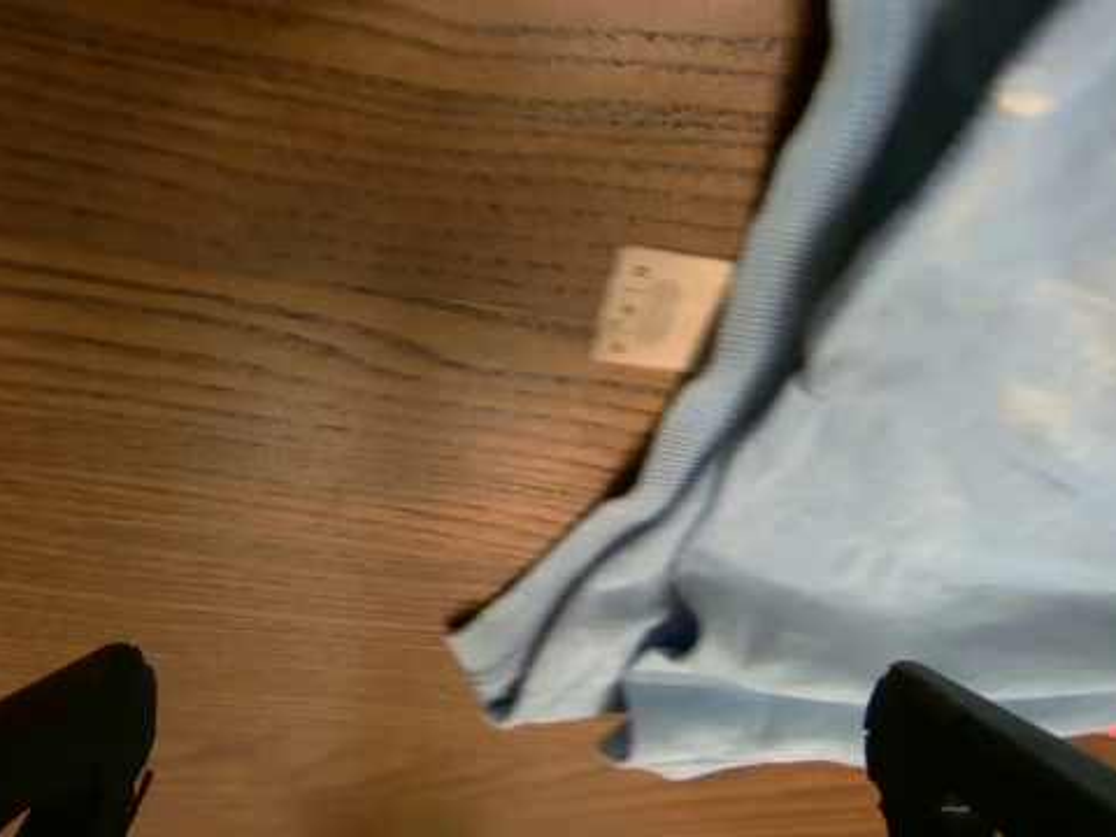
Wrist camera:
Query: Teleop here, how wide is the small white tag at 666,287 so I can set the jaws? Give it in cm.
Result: 2.4
